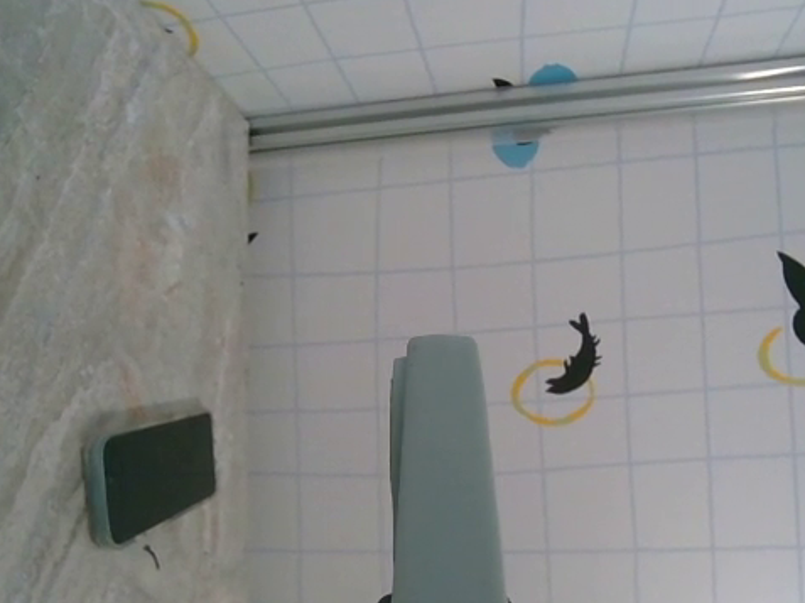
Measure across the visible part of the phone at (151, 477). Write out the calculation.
Real size ≈ 6.8 cm
Opposite edges: (140, 429), (162, 521)
Apparent size = sqrt((162 - 140)^2 + (521 - 429)^2) = 95 px
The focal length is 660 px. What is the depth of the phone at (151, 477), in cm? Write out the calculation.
Distance = focal length * real size / apparent size = 660 * 6.8 / 95 = 47.2 cm
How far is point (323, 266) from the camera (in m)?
0.709
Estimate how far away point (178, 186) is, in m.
0.525
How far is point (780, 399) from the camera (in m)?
0.629
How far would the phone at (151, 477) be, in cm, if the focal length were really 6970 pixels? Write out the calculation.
Distance = focal length * real size / apparent size = 6970 * 6.8 / 95 = 498.9 cm
